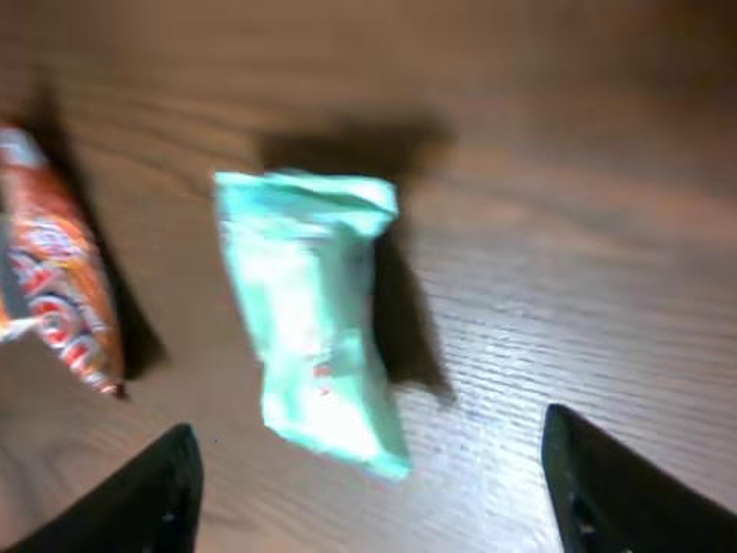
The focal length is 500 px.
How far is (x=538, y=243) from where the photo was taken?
171 mm

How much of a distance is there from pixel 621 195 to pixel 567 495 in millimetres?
105

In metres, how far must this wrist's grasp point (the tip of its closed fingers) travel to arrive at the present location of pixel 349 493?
0.16

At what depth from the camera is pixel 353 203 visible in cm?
16.9

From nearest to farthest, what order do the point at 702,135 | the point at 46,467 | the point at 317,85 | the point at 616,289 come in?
the point at 702,135, the point at 616,289, the point at 317,85, the point at 46,467

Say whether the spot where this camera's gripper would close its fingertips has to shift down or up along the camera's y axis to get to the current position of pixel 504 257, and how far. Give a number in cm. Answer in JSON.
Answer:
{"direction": "up", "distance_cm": 4.1}

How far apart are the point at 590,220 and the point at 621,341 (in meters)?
0.04

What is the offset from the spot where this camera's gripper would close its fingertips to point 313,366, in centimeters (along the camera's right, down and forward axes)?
(-1.7, -0.2, 8.4)

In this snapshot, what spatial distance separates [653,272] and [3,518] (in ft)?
1.84

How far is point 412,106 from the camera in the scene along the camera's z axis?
0.18 m

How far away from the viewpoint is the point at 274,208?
17.3 centimetres

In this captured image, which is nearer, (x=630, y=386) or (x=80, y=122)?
(x=630, y=386)

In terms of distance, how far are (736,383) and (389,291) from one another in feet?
0.39

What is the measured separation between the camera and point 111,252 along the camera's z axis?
0.922 ft

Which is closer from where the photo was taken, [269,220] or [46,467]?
[269,220]

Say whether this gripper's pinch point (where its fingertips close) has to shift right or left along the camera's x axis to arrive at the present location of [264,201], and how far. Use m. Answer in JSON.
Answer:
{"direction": "left", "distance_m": 0.034}

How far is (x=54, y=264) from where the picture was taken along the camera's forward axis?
0.891ft

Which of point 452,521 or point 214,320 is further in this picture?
point 214,320

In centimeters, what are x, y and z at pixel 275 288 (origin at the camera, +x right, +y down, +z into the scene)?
(-3.3, 0.4, 17.6)

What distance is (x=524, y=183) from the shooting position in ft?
0.55

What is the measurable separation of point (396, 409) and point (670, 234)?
0.12 metres

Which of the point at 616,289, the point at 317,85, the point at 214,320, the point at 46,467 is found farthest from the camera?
the point at 46,467

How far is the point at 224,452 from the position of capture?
27.6cm

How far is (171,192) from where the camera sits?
0.25m

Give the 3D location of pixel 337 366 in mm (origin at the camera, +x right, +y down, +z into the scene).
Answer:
(-11, 32, 178)

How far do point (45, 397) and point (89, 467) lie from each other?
6.2 centimetres

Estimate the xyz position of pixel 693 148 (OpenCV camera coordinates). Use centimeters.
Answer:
(9.4, -3.7, 14.5)
